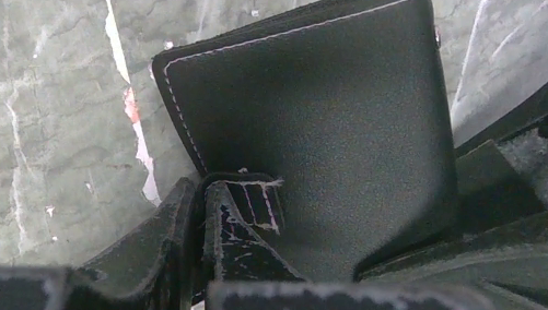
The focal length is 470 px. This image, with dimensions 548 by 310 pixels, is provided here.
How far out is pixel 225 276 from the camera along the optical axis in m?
0.077

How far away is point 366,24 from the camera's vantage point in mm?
121

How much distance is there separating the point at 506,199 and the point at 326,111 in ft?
0.252

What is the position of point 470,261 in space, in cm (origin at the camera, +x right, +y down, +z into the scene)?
(5.1, 2.8, 13.1)

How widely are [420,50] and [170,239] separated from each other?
0.080 metres

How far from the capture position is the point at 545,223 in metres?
0.125

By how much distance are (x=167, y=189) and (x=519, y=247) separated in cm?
9.9

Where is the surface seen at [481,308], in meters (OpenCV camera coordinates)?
(0.015, 0.011, 0.035)

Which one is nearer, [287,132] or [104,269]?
[104,269]

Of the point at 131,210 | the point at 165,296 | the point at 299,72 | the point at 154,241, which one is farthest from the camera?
the point at 131,210

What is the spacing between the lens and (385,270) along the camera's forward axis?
0.487ft

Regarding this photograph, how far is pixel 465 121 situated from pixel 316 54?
9.8 centimetres

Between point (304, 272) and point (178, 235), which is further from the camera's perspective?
point (304, 272)

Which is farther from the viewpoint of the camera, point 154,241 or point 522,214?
point 522,214

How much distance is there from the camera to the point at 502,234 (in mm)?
131

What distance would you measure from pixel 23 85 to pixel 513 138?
0.150m

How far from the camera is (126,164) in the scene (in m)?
0.142

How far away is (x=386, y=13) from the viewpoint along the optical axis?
0.395 feet

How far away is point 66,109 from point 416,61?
0.097 metres

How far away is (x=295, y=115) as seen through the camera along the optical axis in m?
0.131

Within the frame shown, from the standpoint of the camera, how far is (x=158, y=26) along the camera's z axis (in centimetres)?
13.3

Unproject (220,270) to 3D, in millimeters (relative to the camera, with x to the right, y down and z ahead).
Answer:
(-9, 20, 81)

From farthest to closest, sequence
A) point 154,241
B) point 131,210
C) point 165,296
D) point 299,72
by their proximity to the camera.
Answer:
point 131,210
point 299,72
point 154,241
point 165,296
